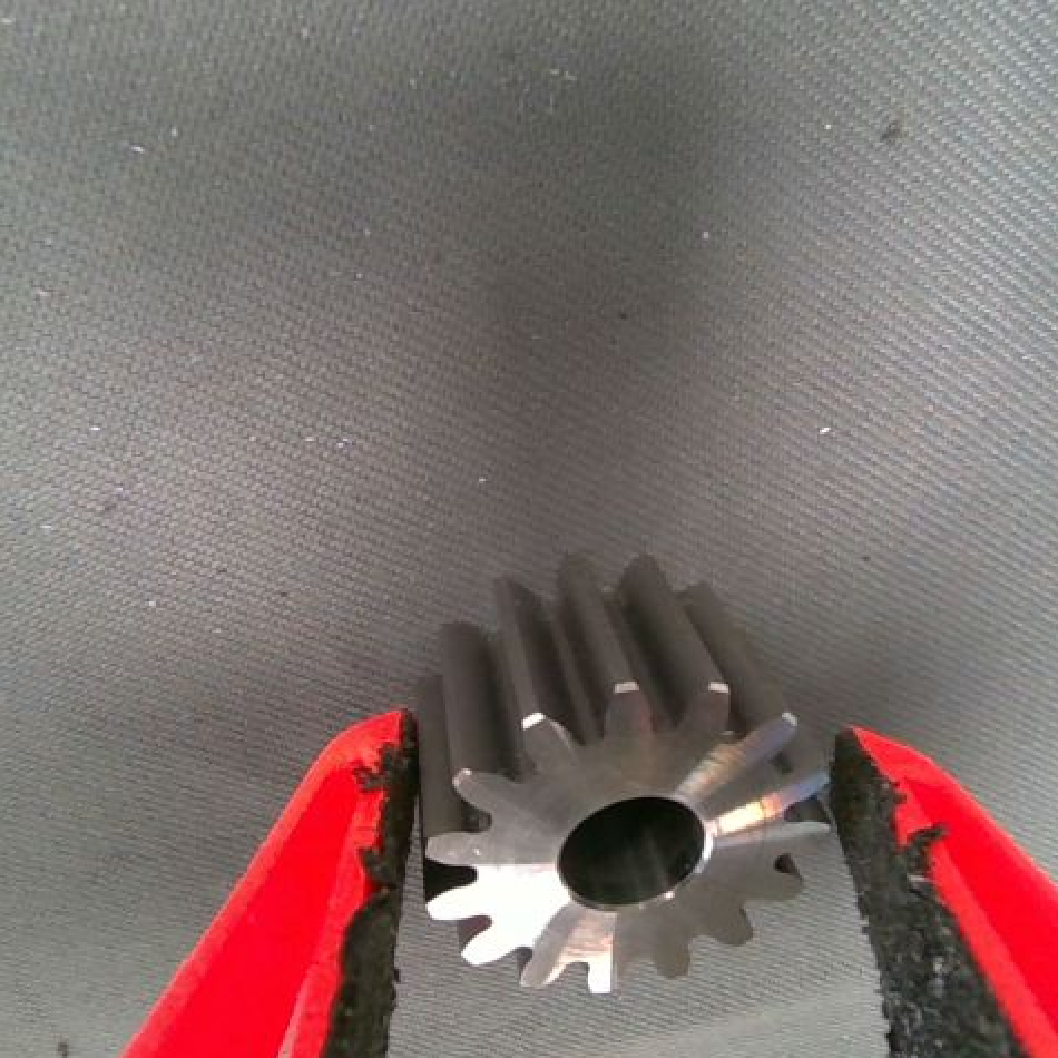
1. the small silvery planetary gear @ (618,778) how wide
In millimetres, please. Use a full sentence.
For the small silvery planetary gear @ (618,778), the width is 39 mm.
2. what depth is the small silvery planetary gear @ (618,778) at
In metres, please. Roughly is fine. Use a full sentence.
The small silvery planetary gear @ (618,778) lies at roughly 0.08 m from the camera.
